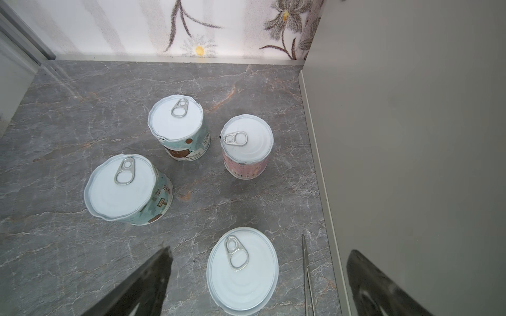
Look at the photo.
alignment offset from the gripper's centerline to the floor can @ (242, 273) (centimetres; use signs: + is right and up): (-2, -10)
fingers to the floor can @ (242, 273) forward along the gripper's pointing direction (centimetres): 5
